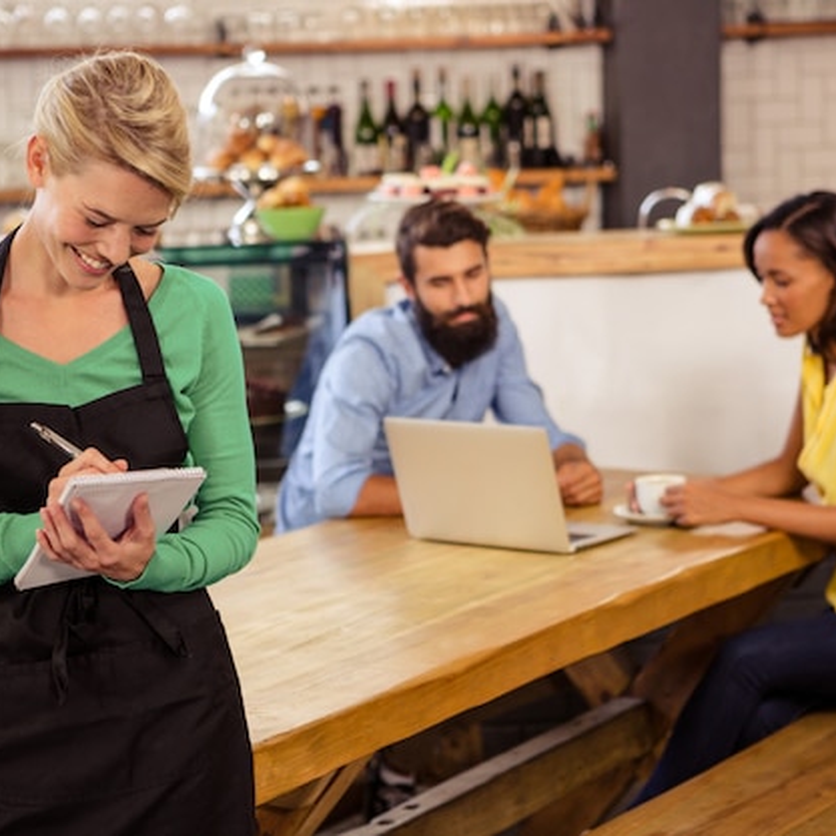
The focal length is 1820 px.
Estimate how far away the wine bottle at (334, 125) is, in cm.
784.6
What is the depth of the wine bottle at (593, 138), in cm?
792.2
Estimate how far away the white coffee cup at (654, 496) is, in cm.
355.7
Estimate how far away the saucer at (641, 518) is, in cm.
357.6
